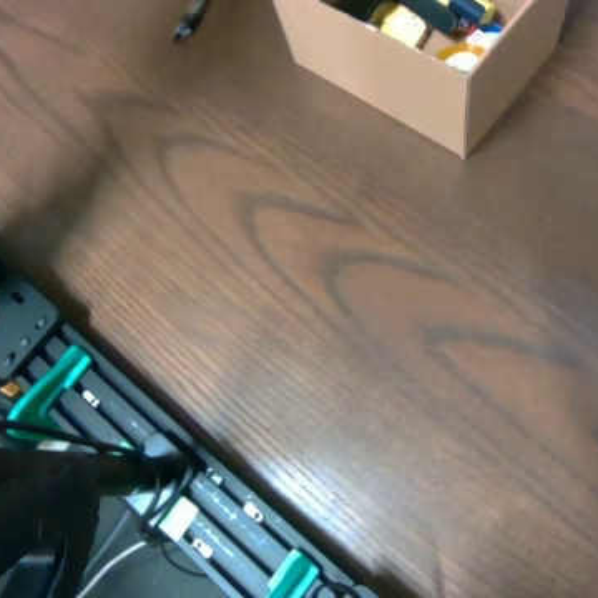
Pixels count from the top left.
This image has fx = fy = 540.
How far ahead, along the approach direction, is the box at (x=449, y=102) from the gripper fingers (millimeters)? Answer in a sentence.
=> The axial distance from the jaws to the box at (x=449, y=102) is 342 mm.
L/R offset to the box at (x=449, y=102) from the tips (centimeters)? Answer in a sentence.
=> The lateral move that lines the hand up with the box at (x=449, y=102) is 7.1 cm right.
